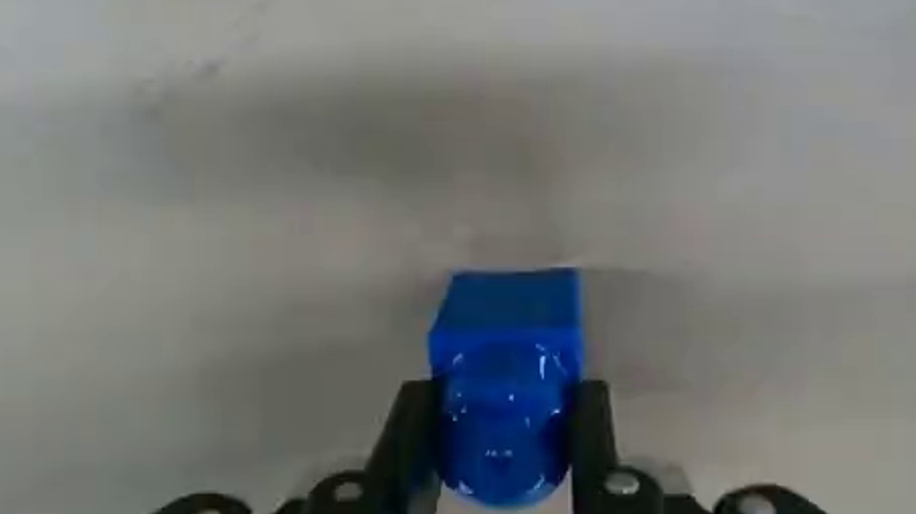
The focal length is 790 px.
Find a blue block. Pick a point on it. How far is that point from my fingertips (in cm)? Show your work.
Where the fingertips would meet: pixel (509, 415), depth ≈ 15.6 cm
Blue block: pixel (506, 328), depth ≈ 15.5 cm
Forward = object depth − fingertip depth = 15.5 − 15.6 = -0.1 cm
Right of the fingertips ≈ -0.1 cm
Down from the fingertips ≈ -1.7 cm
Straight-line distance = √(forward² + right² + down²) = √((-0.1)² + (-0.1)² + (-1.7)²) = 1.7 cm
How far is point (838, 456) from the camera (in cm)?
19.6
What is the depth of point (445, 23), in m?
0.180
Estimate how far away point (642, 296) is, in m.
0.190
